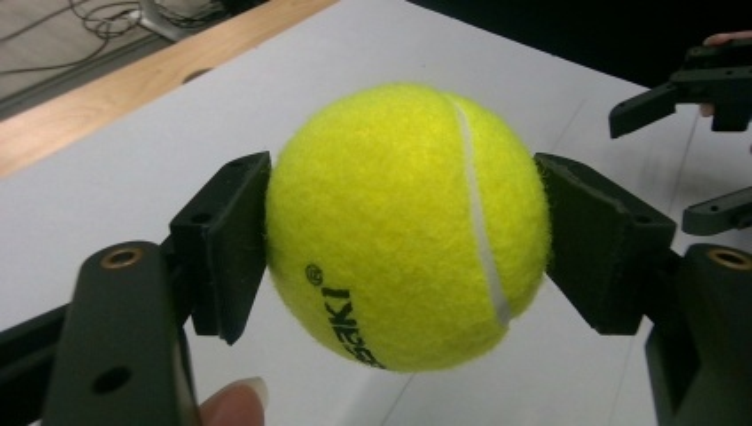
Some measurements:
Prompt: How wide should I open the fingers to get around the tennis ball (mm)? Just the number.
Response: 64

